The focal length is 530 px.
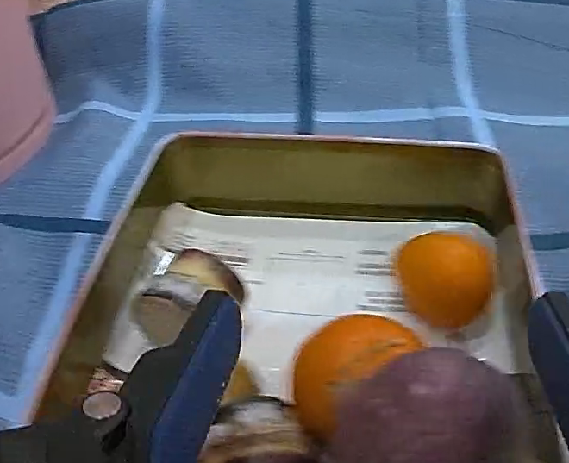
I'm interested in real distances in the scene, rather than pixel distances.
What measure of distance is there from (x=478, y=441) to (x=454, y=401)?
0.010 m

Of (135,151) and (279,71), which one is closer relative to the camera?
(135,151)

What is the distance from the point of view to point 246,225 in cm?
25.1

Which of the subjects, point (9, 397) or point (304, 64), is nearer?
point (9, 397)

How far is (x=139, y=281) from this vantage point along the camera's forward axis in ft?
0.706

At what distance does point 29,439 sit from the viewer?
7.9cm

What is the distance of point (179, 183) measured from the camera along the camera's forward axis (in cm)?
24.6

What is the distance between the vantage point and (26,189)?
0.923ft

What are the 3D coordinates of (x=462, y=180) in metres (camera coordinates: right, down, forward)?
(0.078, -0.022, 0.223)

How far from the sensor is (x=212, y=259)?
0.193 m

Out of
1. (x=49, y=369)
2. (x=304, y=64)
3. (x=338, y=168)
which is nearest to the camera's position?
(x=49, y=369)

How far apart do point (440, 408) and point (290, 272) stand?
13.0cm

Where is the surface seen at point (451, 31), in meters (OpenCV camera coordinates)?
(0.110, -0.134, 0.325)

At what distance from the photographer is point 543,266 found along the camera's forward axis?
8.58 inches

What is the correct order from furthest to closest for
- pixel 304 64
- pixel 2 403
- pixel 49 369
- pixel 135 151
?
1. pixel 304 64
2. pixel 135 151
3. pixel 2 403
4. pixel 49 369

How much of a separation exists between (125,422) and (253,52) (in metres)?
0.296

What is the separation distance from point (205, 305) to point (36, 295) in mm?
149

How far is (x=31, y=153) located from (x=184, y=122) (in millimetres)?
102

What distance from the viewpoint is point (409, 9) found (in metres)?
0.330

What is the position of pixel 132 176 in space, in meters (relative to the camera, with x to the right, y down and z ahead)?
(-0.085, -0.028, 0.284)

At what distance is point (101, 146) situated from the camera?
0.304 m

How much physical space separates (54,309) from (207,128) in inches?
5.94

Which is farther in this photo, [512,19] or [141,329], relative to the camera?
[512,19]
